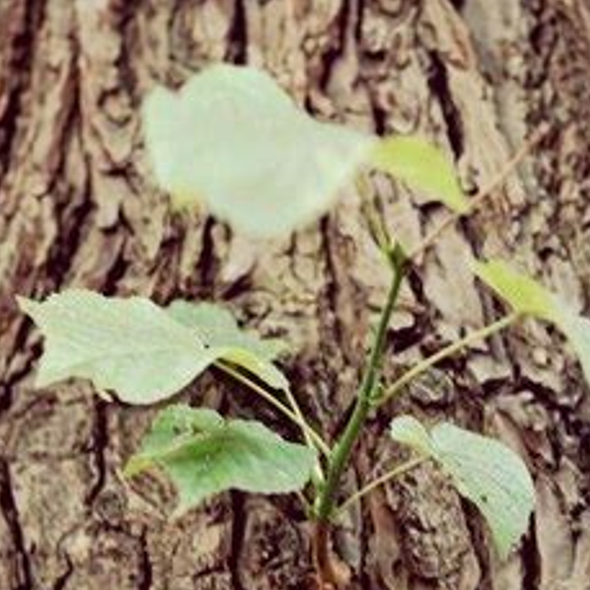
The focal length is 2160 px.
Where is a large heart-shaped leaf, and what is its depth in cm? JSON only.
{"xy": [271, 153], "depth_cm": 45.7}
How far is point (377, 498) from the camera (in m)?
0.658
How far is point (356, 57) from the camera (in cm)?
71.2
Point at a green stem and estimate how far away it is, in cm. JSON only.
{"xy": [361, 392], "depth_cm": 57.6}
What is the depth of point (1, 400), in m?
0.682
